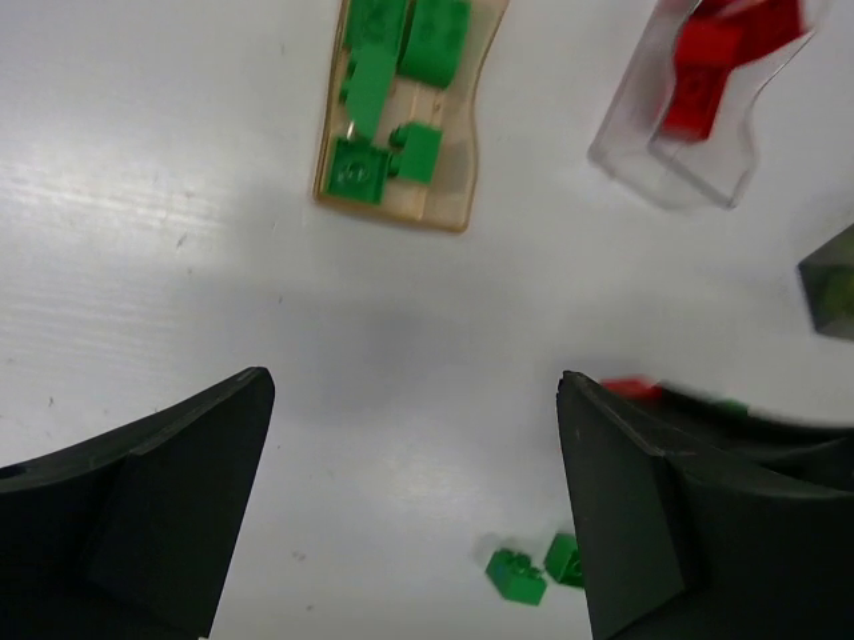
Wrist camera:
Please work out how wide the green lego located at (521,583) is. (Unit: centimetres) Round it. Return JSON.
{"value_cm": 4}
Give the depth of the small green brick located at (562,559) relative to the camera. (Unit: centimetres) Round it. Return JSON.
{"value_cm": 39}
